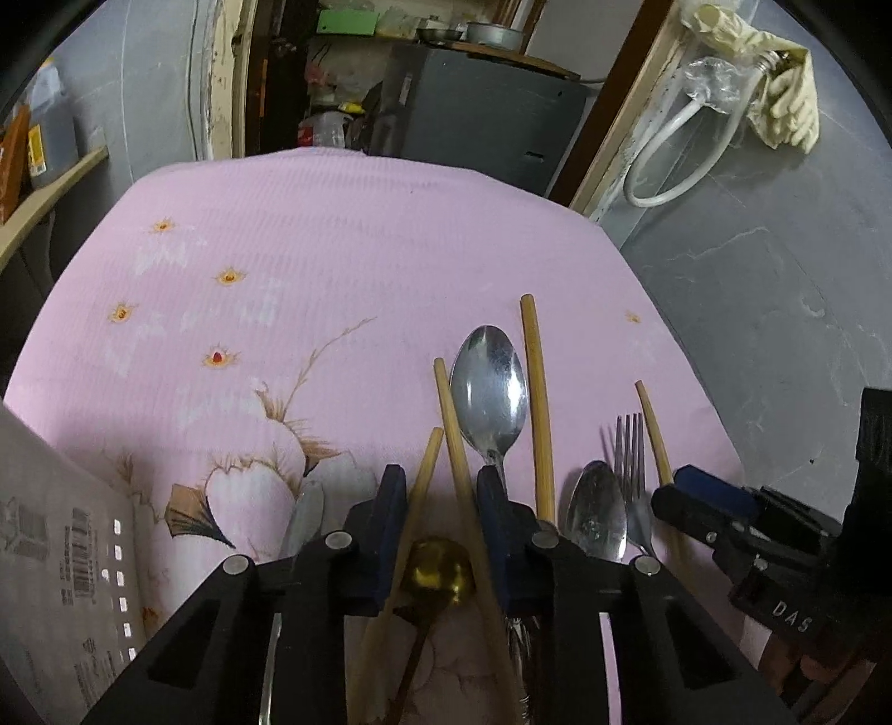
nearest pick (the gold spoon @ (x=438, y=580), the fork):
The gold spoon
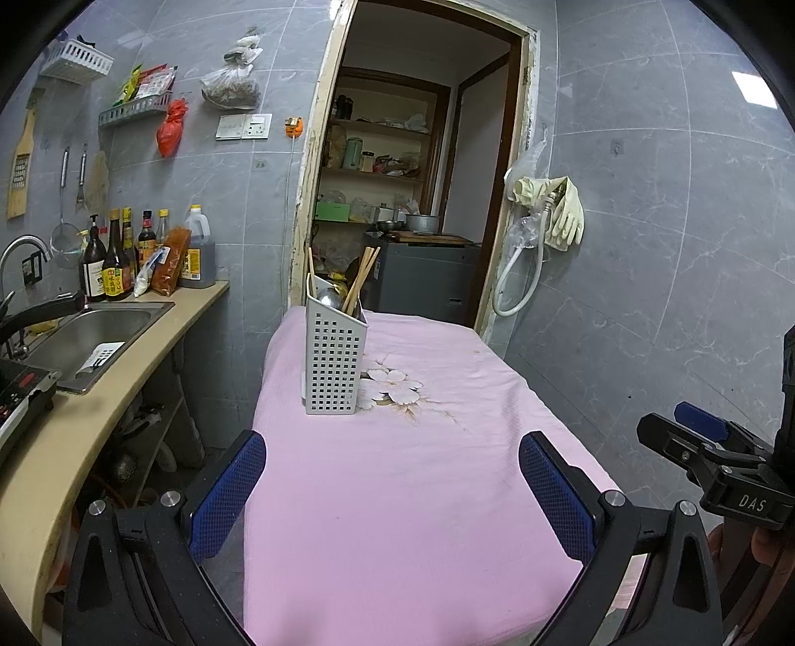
nearest pick (the doorway @ (x=465, y=113), the white perforated utensil holder @ (x=335, y=335)):
The white perforated utensil holder
